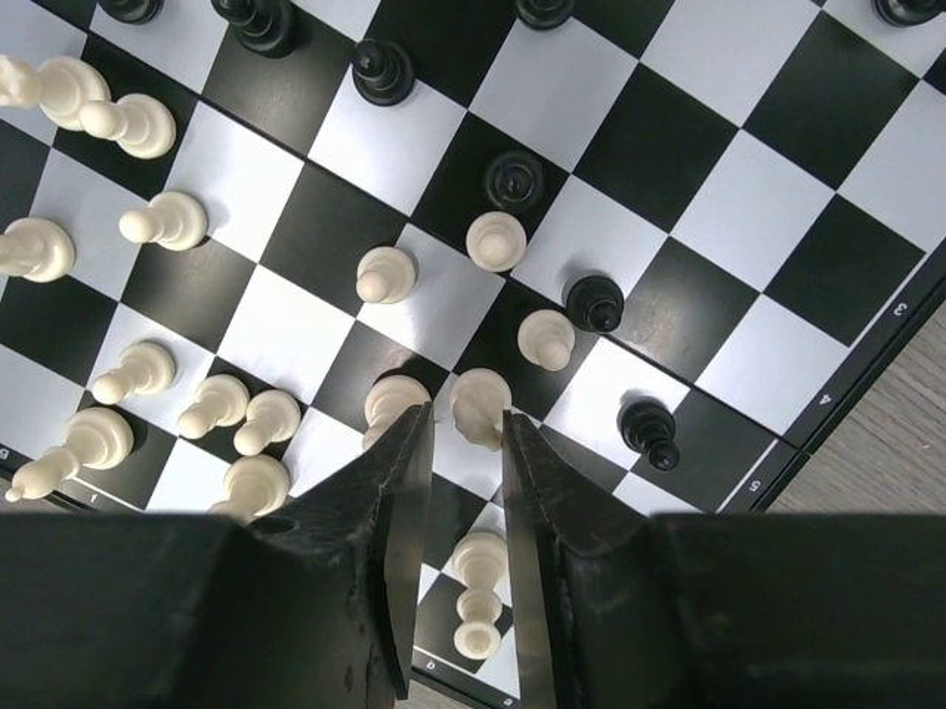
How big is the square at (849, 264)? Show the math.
Physical size: about 3.0 cm
Edges: (810, 321), (878, 223)
Size in the image = sqrt((878 - 810)^2 + (321 - 223)^2) = 119 px
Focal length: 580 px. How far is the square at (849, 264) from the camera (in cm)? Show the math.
Depth = focal length * physical size / size in the image = 580 * 3.0 / 119 = 14.6 cm
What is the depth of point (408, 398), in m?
0.16
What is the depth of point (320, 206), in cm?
15.6
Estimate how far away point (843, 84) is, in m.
0.14
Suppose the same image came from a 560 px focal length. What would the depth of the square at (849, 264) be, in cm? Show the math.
Depth = focal length * physical size / size in the image = 560 * 3.0 / 119 = 14.1 cm
